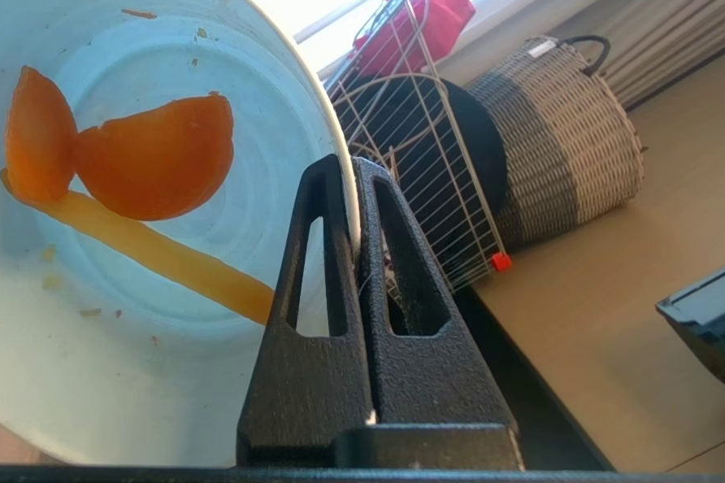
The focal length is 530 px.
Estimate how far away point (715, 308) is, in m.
0.675
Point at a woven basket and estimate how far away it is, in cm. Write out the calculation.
Location: (572, 144)
Edges: (523, 44), (582, 223)
Size in pixels = √((582 − 523)² + (223 − 44)²) = 188 px
Real size ≈ 37.8 cm
Distance = focal length × real size / size in pixels = 530 × 37.8 / 188 = 106.6 cm
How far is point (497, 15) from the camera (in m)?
1.067
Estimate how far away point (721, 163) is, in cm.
98.2
